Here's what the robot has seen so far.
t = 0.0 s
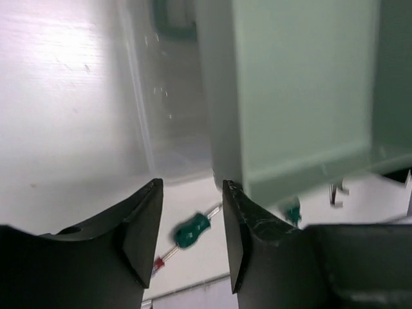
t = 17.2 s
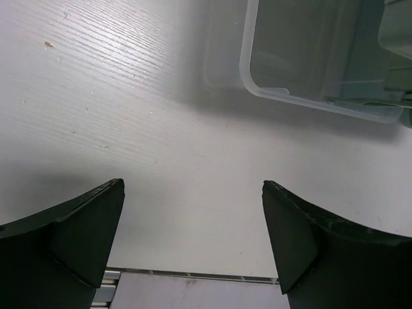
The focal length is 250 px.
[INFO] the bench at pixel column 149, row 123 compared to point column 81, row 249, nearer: point column 81, row 249
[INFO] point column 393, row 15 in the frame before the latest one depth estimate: 22 cm
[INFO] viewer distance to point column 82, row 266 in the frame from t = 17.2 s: 10 cm
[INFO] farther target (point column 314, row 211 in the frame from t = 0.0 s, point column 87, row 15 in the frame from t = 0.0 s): point column 314, row 211 in the frame from t = 0.0 s
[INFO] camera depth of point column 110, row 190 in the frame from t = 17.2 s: 13 cm
